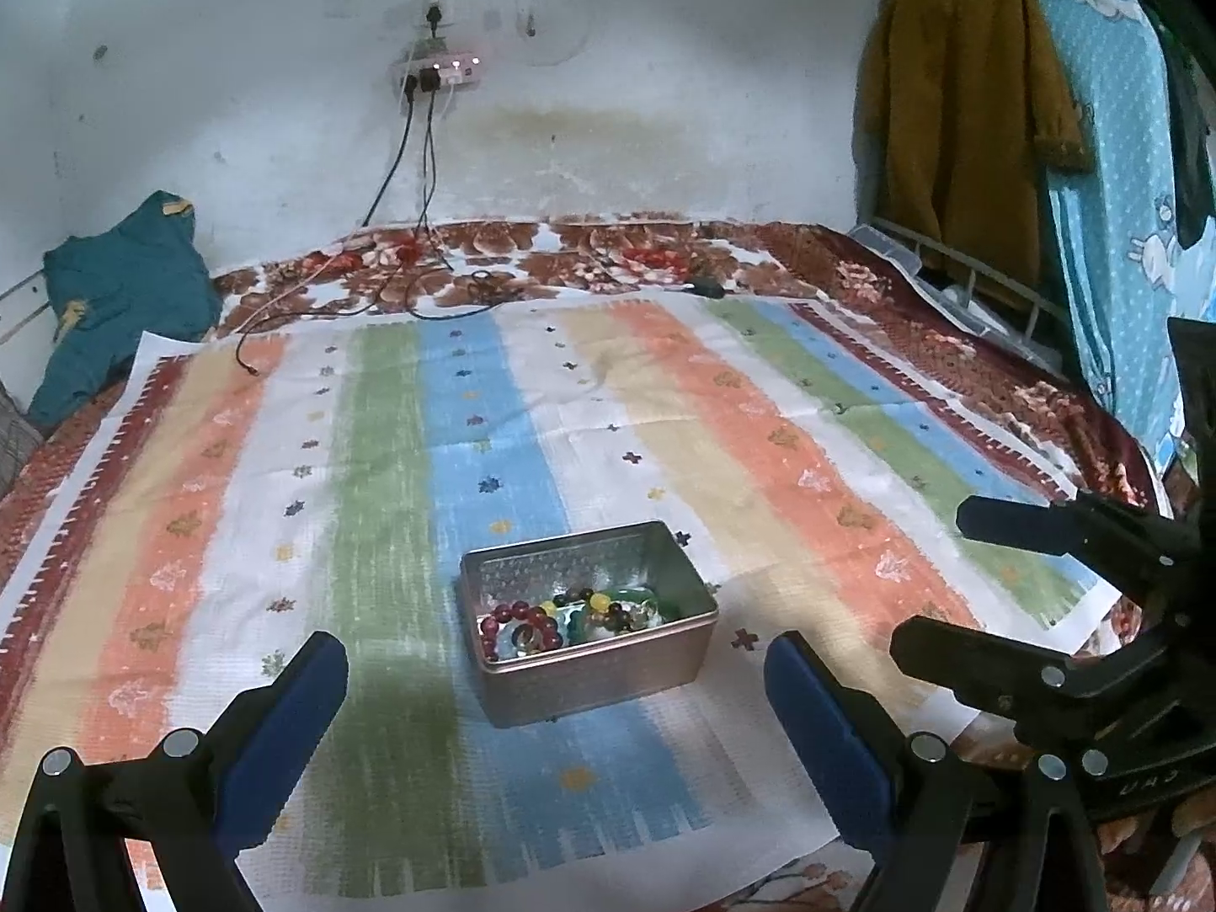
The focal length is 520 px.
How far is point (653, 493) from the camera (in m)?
0.47
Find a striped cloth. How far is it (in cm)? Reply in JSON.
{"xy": [757, 462], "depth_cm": 51.8}
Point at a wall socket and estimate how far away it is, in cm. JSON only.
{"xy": [446, 68], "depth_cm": 77.3}
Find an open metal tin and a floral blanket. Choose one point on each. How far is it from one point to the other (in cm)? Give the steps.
Open metal tin: at (605, 673), depth ≈ 28.8 cm
Floral blanket: at (631, 248), depth ≈ 102.5 cm
Offset in the image plane ≈ 65.4 cm
Depth offset = 102.5 − 28.8 = 73.7 cm
Total distance = √(offset in the image plane² + depth offset²) = √(65.4² + 73.7²) = 98.5 cm
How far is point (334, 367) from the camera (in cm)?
66.8
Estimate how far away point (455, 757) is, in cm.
27.2
